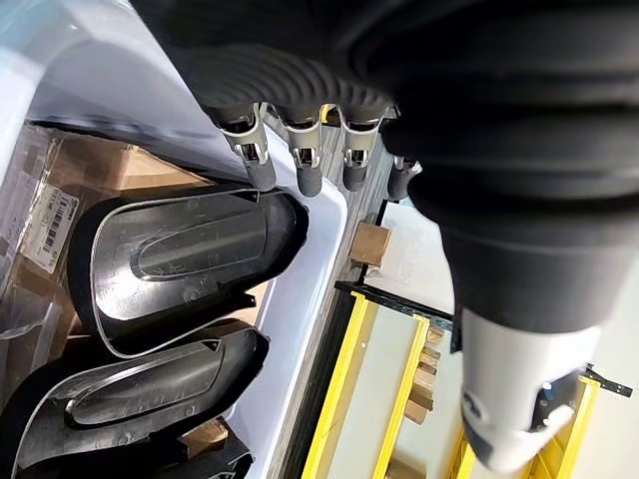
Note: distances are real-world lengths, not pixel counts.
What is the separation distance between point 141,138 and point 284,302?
12.31 inches

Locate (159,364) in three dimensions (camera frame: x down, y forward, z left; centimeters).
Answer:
(12.4, 36.4, 19.3)

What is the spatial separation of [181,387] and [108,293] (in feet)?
0.55

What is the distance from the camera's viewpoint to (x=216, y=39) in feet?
0.22

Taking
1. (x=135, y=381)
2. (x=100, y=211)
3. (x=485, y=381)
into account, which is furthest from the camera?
(x=135, y=381)

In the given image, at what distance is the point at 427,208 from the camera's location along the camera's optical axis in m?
0.06

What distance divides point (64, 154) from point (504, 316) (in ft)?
1.35

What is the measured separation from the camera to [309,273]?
52.9cm

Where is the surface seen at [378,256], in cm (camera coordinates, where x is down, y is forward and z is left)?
(-0.5, 142.3, -23.9)

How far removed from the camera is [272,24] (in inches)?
2.41

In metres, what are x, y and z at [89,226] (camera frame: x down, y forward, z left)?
(-0.026, 0.255, 0.192)

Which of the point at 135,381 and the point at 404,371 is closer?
the point at 135,381

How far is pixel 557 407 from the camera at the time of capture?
6.2cm

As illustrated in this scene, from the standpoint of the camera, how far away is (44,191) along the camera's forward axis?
0.32 m

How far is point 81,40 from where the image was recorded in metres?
0.16

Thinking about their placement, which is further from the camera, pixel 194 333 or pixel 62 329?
pixel 194 333

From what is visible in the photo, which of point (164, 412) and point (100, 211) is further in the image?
point (164, 412)

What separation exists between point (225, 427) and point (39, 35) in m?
0.47

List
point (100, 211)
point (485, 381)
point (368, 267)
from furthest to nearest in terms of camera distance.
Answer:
1. point (368, 267)
2. point (100, 211)
3. point (485, 381)

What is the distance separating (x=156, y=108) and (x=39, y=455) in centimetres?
32.4

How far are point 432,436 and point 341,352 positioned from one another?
1.513 feet

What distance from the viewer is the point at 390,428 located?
1209 mm

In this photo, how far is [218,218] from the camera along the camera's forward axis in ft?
1.23
